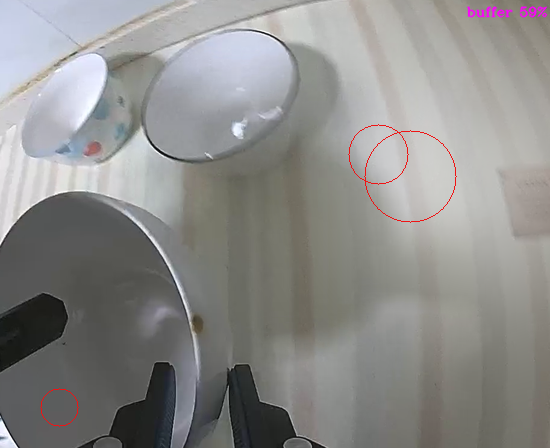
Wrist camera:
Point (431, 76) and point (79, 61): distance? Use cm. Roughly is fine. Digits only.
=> 33
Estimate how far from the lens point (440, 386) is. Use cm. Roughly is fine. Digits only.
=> 20
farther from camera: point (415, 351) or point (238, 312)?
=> point (238, 312)
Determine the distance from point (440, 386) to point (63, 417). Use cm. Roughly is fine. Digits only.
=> 22
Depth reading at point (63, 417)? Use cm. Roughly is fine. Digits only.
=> 14
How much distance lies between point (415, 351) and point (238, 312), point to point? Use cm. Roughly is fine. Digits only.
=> 12
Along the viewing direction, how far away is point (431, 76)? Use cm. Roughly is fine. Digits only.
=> 26
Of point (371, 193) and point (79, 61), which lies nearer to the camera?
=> point (371, 193)
